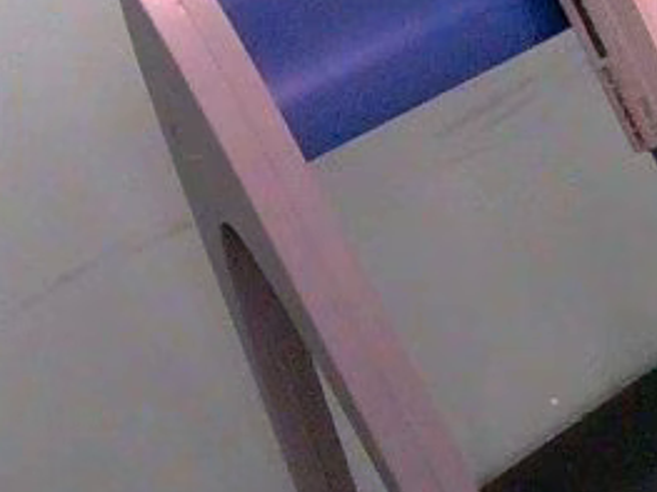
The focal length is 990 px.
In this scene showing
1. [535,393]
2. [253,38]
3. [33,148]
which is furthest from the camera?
[535,393]

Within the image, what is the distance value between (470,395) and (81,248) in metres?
0.200

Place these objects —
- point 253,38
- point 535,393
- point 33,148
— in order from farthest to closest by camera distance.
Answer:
point 535,393 > point 33,148 > point 253,38

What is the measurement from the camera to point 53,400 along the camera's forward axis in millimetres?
407

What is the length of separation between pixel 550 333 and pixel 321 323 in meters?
0.239

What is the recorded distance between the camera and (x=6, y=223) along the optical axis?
0.386 m

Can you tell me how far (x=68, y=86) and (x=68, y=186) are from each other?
40mm

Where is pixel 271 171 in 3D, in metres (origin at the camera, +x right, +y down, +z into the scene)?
(-0.016, -0.021, 0.274)

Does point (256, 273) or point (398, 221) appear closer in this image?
point (256, 273)

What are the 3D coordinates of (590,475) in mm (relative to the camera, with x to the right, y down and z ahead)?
(118, 103, 457)

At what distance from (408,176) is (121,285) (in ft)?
0.452

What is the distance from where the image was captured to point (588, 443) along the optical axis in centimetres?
47.8

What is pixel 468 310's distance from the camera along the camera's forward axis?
473 mm

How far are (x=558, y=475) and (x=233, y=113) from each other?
0.900ft

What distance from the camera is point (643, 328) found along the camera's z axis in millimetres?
512

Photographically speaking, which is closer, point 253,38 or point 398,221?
point 253,38

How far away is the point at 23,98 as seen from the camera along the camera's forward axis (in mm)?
379

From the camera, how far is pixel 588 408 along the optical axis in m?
0.508

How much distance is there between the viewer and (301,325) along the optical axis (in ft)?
0.953

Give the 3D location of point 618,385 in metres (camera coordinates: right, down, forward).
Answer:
(0.146, 0.070, 0.512)

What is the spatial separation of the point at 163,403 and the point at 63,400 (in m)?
0.043

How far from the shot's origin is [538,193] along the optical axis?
477 millimetres

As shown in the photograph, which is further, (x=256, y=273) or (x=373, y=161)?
(x=373, y=161)
